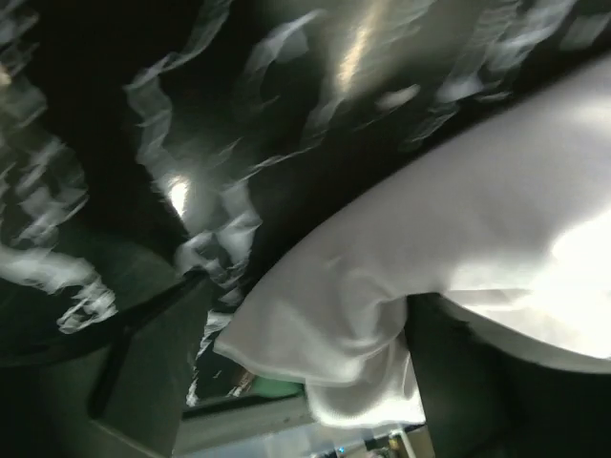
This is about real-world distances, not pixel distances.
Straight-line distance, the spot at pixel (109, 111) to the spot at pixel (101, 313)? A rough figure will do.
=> About 10 centimeters
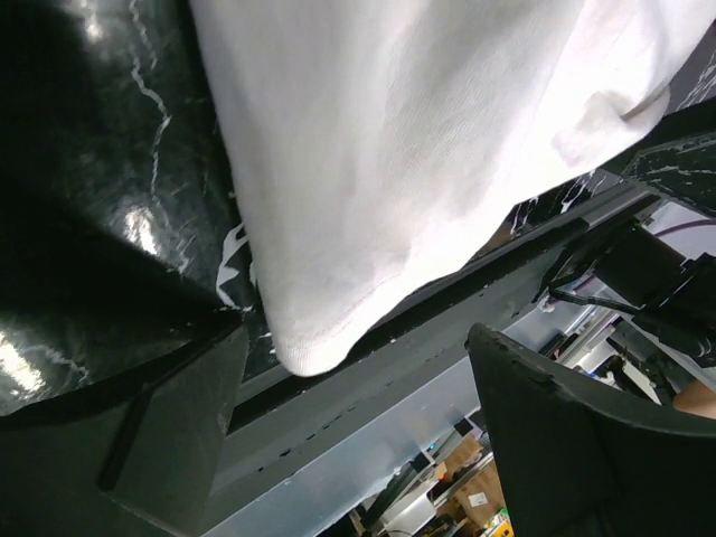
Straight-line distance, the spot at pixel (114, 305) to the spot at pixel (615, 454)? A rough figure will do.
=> About 11 centimeters
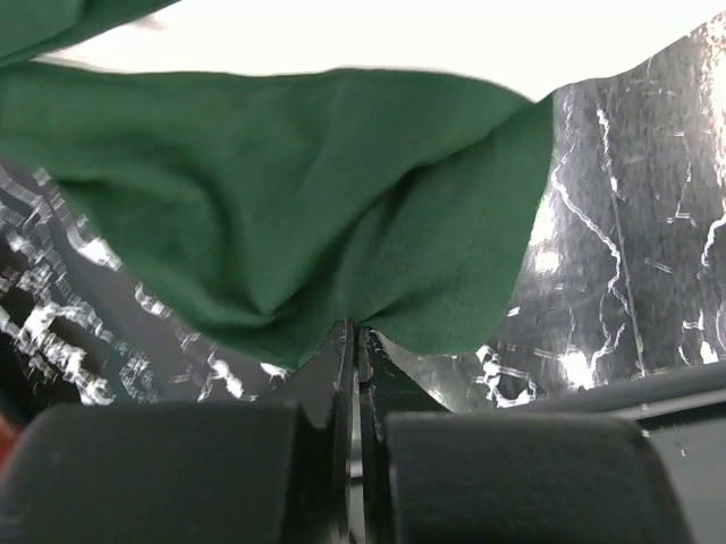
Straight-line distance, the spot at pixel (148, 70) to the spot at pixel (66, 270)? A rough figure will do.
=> About 14 centimeters
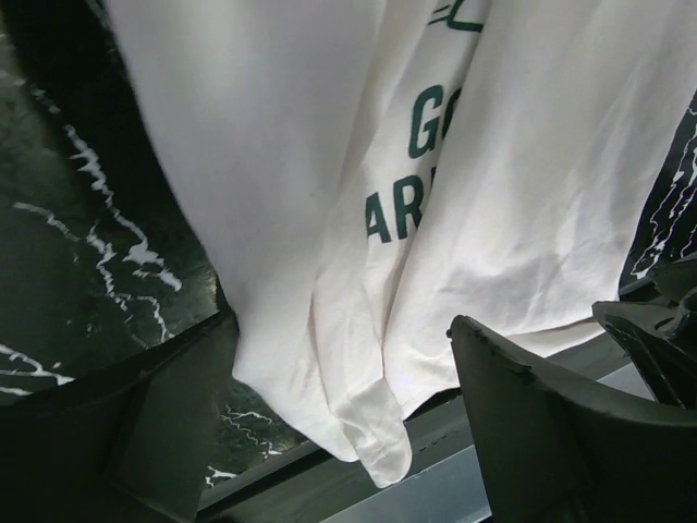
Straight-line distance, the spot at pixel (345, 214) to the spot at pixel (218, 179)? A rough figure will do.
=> About 5 centimeters
